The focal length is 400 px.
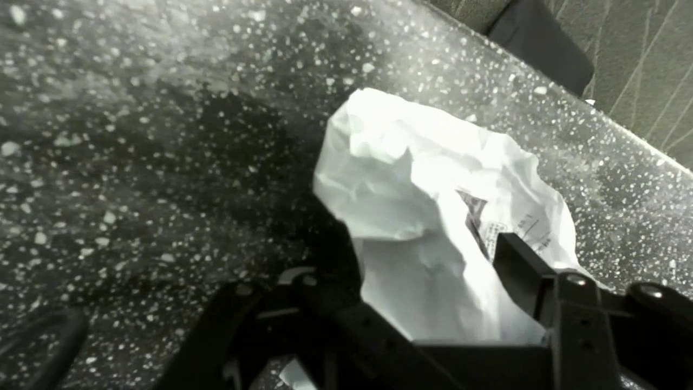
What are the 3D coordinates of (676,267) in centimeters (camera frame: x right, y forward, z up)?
(18.1, 21.9, -3.9)

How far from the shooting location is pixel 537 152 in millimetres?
172

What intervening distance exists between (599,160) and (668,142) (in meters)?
1.498

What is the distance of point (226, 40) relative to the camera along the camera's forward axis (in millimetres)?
129

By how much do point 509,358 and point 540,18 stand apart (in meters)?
1.149

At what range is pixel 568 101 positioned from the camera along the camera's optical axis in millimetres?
168

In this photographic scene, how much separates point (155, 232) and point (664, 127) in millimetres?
1616

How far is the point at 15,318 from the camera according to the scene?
142mm

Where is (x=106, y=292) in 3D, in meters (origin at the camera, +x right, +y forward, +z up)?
(-0.089, 0.147, -0.035)

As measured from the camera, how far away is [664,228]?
20.7 cm

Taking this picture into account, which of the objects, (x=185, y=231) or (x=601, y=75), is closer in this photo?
(x=185, y=231)

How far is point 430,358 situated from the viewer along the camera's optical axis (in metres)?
0.081

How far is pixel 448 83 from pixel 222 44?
83mm

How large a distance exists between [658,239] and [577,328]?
167mm

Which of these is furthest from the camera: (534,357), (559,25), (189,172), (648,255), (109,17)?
(559,25)

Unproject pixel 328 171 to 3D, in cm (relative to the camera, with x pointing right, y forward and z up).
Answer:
(-0.7, 13.9, 0.9)

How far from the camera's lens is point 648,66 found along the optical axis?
119.9 cm

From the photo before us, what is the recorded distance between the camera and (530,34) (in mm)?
998

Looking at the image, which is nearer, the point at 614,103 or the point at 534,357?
the point at 534,357

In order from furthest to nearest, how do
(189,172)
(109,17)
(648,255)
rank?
1. (648,255)
2. (189,172)
3. (109,17)

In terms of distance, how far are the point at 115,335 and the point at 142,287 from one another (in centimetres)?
2.3

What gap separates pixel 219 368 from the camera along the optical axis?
82mm

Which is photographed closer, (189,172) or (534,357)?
(534,357)
